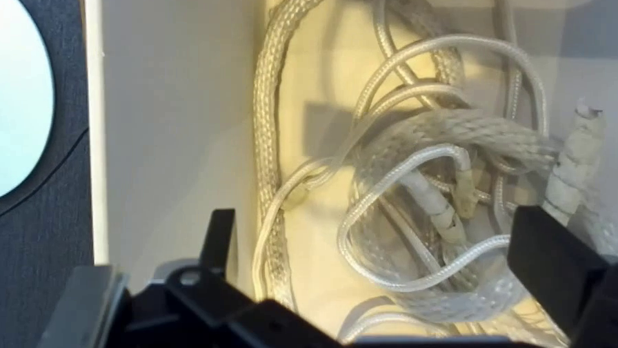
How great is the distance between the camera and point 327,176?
0.316m

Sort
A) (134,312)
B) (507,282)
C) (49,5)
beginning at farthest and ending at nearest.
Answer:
(49,5)
(507,282)
(134,312)

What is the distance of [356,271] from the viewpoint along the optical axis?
31.5 cm

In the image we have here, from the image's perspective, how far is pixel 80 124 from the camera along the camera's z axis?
3.921ft

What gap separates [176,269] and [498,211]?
0.737ft

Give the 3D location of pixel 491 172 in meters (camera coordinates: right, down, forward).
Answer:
(0.104, -0.001, 0.293)

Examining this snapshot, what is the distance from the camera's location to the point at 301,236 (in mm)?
332

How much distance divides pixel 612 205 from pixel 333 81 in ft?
0.553

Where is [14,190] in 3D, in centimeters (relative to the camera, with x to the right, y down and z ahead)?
(-75.7, 4.2, 126.5)

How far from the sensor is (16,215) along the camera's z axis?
1.281 metres

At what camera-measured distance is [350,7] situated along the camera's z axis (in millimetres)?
292

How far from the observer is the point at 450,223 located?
303 mm

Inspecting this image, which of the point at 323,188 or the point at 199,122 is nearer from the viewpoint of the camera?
the point at 199,122

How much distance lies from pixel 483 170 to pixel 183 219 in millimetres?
171

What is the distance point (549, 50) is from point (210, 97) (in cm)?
18.2

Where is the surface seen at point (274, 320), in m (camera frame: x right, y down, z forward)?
(-0.006, 0.027, 0.093)

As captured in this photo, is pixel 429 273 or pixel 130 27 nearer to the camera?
pixel 130 27

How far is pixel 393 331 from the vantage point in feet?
1.115

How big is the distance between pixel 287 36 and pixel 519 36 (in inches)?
5.04

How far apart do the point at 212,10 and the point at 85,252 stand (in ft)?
3.814

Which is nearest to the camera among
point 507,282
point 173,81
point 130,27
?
point 130,27

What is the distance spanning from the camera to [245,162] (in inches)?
12.54

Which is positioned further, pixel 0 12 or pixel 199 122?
pixel 0 12
